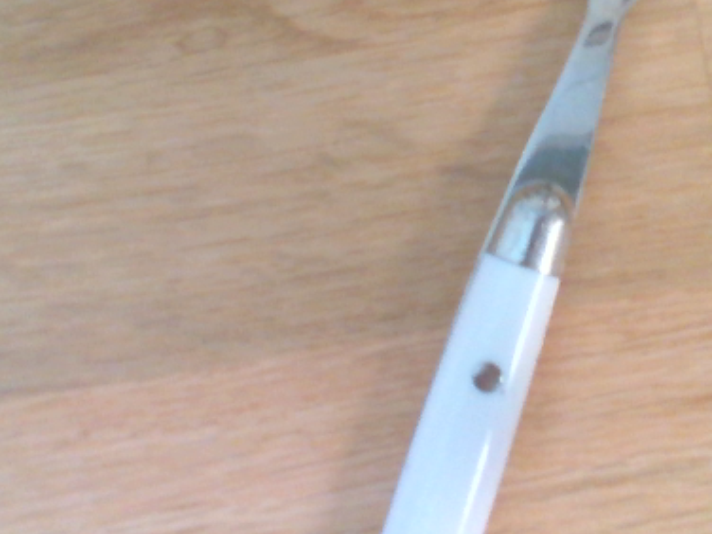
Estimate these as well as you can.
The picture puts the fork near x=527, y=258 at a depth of 0.189 m.
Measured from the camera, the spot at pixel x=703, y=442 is 0.202 m away.
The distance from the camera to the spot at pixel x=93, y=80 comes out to 0.206 m.
